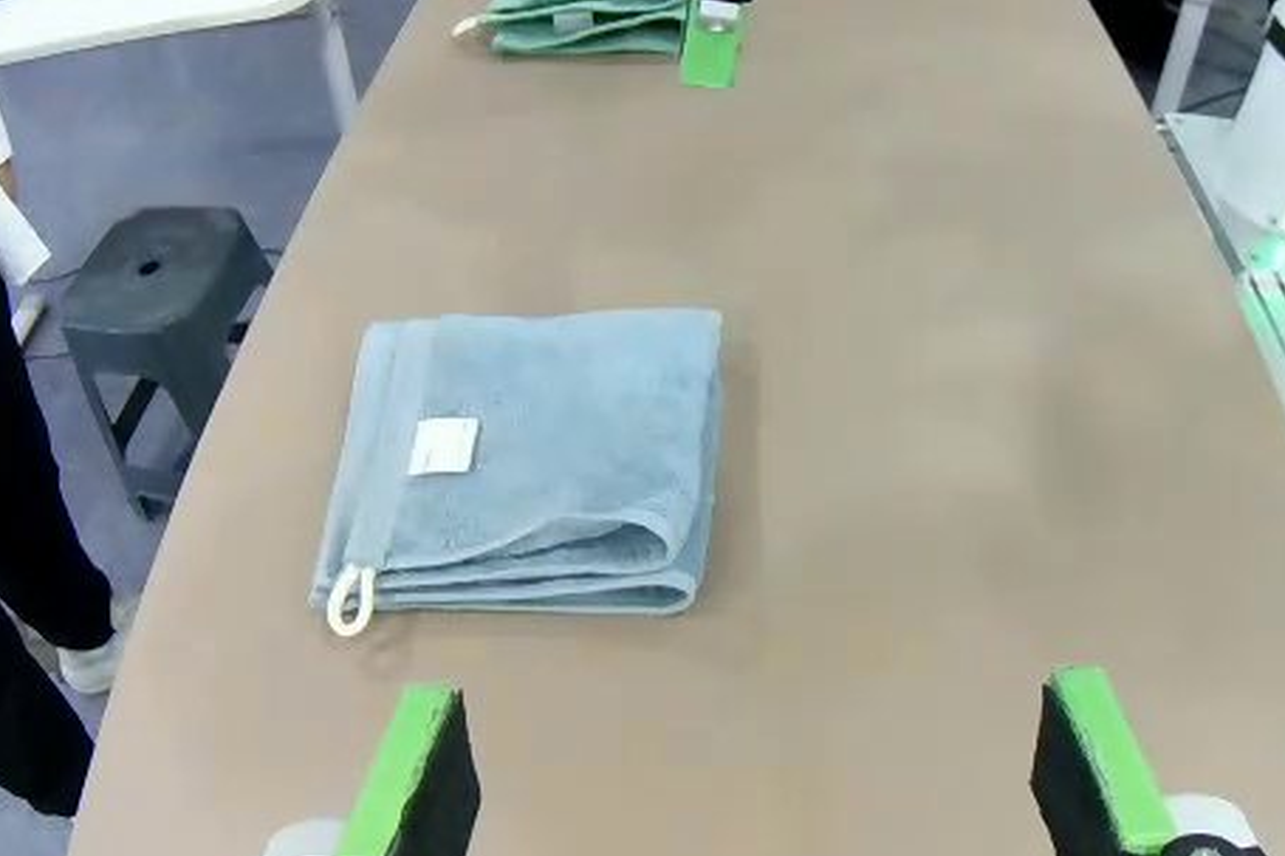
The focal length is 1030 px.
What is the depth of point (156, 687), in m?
0.406
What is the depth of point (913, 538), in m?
0.473
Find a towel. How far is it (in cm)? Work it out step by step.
Position in the image: (577, 509)
Endpoints: (336, 478), (717, 465)
Size in the image = √((717 − 336)² + (478 − 465)²) = 381 px
Actual size ≈ 19.0 cm
Depth = focal length × actual size / size in the image = 1030 × 19.0 / 381 = 51.4 cm
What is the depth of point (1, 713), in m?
0.821
